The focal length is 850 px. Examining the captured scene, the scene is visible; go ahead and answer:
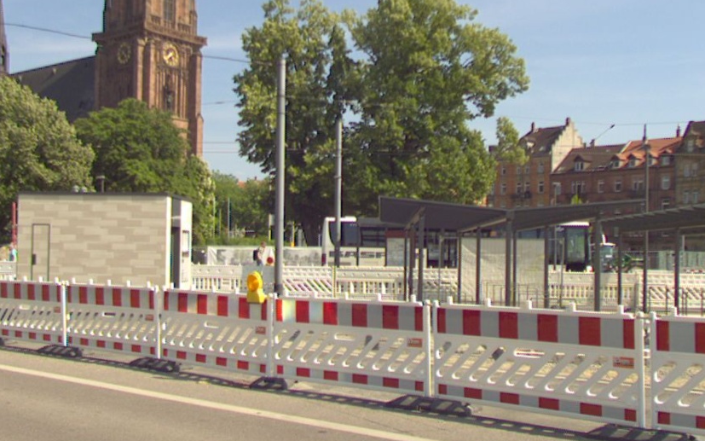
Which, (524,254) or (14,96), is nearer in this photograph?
(524,254)

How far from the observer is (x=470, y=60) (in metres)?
61.1

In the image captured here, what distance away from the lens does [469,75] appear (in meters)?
57.1

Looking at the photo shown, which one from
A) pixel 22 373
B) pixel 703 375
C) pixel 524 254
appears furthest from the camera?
pixel 524 254

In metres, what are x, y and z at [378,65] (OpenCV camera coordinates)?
(1.83, -10.78, 61.31)

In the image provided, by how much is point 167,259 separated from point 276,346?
676 cm

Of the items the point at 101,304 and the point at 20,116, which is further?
the point at 20,116

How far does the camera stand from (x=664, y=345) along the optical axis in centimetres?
731

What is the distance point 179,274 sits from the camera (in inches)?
835

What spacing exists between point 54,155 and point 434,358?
61.4 metres

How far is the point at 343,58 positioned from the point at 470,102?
10.4m

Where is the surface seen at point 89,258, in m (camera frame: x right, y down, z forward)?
(-6.26, 0.87, 19.79)

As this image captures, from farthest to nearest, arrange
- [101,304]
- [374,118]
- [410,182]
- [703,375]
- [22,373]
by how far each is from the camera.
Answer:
[374,118] > [410,182] > [703,375] > [101,304] > [22,373]

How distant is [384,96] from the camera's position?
189 ft

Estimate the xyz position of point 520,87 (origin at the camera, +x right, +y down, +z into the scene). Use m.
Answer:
(11.23, -8.75, 58.63)

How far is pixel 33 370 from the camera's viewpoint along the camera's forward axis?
1062cm

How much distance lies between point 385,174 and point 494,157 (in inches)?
309

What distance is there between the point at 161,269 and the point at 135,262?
2.08 ft

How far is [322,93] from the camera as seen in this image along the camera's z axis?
64.0 m

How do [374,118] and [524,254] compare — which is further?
[374,118]

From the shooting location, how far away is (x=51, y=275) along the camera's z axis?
64.9ft

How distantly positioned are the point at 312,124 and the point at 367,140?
495 cm

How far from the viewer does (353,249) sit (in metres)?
39.0
